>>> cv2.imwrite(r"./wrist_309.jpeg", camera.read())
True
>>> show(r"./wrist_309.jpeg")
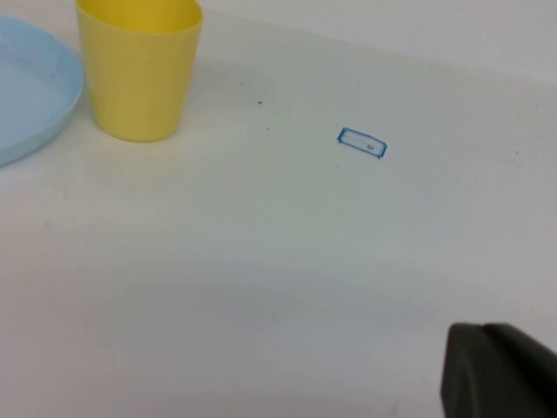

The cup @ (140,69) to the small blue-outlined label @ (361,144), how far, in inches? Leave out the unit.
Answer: 6.7
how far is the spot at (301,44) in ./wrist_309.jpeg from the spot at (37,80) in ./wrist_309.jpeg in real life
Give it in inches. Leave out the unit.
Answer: 8.9
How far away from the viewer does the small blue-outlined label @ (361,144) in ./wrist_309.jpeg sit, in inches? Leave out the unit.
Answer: 15.3
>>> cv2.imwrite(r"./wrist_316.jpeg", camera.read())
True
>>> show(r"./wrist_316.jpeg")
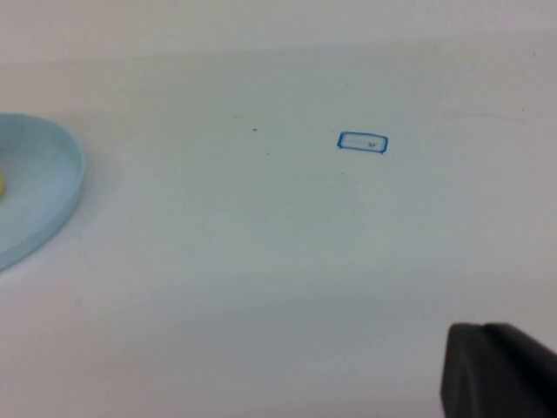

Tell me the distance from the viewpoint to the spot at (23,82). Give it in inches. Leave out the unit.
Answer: 17.9
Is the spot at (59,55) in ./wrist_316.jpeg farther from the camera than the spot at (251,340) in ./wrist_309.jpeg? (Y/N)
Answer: Y
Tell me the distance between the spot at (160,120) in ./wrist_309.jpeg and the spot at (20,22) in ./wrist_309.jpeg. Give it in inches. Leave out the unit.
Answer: 5.7
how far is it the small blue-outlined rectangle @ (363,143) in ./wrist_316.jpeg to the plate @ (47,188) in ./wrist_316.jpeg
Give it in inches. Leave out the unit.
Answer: 8.8
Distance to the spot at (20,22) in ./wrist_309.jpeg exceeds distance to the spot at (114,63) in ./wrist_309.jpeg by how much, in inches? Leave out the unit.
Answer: 3.4
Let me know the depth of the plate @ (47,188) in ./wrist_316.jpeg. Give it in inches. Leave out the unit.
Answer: 14.0
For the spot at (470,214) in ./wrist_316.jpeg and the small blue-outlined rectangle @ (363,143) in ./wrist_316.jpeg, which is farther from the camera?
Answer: small blue-outlined rectangle @ (363,143) in ./wrist_316.jpeg
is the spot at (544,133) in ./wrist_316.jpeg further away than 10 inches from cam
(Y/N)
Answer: Y
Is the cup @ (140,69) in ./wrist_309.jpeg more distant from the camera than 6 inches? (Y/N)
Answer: Y
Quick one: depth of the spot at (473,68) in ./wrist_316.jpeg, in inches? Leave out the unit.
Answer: 18.3
